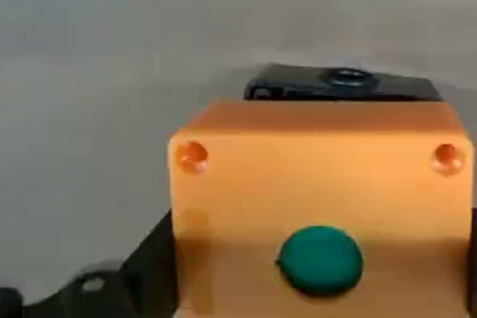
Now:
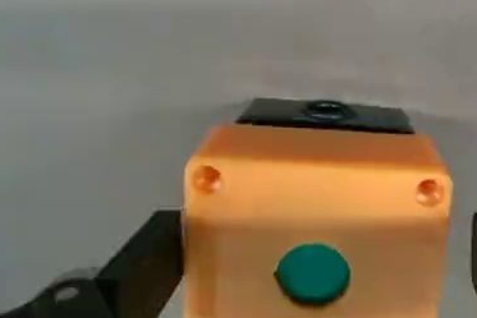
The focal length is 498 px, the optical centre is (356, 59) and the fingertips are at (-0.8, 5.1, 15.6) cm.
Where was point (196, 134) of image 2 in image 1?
[196, 107]
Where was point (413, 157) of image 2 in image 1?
[431, 123]
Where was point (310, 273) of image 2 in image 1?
[317, 260]
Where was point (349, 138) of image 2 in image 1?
[361, 108]
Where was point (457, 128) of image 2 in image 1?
out of view
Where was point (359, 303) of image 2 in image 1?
[374, 293]
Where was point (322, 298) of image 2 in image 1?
[332, 288]
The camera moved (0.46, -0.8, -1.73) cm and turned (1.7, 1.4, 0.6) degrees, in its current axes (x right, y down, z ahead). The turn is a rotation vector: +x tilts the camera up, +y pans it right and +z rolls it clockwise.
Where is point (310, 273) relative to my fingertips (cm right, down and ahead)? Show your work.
In image 1: (317, 260)
Lens distortion: small
With the camera's turn undone = (317, 260) rotated by (-1.7, -1.4, -0.6) degrees = (306, 278)
Shift in y = 278 - 273 = 5 px, too small to triangulate
Depth ≈ 13.6 cm
Right of the camera = (x - centre x) × depth / focal length = (310 - 356) × 13.6 / 498 = -1.3 cm
Down from the camera = (y - centre y) × depth / focal length = (273 - 59) × 13.6 / 498 = 5.8 cm
Offset = (right, down, depth) - fingertips = (-1.3, 5.8, 13.6) - (-0.8, 5.1, 15.6) = (-0.5, 0.7, -2.0) cm
Between the fingers? yes
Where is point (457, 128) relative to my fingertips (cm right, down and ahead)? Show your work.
In image 1: out of view, so can't triangulate
Depth ≈ 22.1 cm
Right of the camera = (x - centre x) × depth / focal length = (457 - 356) × 22.1 / 498 = 4.5 cm
Down from the camera = (y - centre y) × depth / focal length = (128 - 59) × 22.1 / 498 = 3.1 cm
Offset = (right, down, depth) - fingertips = (4.5, 3.1, 22.1) - (-0.8, 5.1, 15.6) = (5.3, -2.0, 6.5) cm
Between the fingers? no
